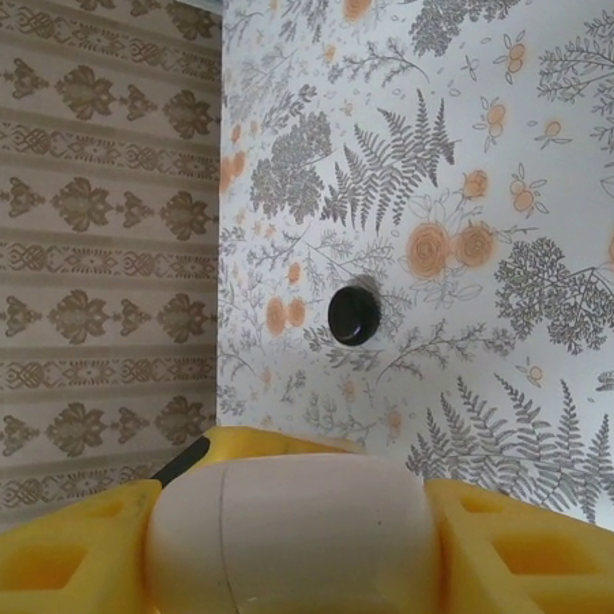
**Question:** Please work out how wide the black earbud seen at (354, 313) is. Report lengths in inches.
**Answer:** 1.7

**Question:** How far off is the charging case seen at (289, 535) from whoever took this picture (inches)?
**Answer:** 2.9

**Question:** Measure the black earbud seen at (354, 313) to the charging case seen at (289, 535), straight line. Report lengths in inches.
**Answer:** 13.9

